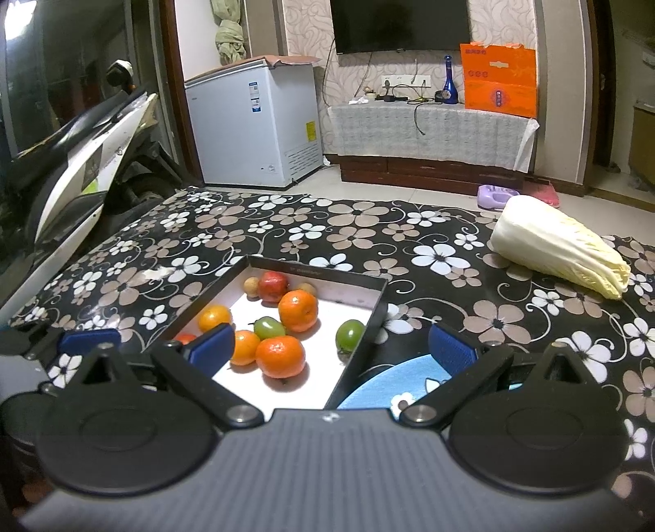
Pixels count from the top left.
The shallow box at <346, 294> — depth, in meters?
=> 0.310 m
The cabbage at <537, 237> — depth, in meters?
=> 0.291 m
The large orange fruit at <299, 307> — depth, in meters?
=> 0.272 m
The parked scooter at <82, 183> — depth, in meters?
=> 0.800 m
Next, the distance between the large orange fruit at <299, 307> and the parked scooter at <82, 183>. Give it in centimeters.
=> 106.0 cm
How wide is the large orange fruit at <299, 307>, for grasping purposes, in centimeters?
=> 3.7 cm
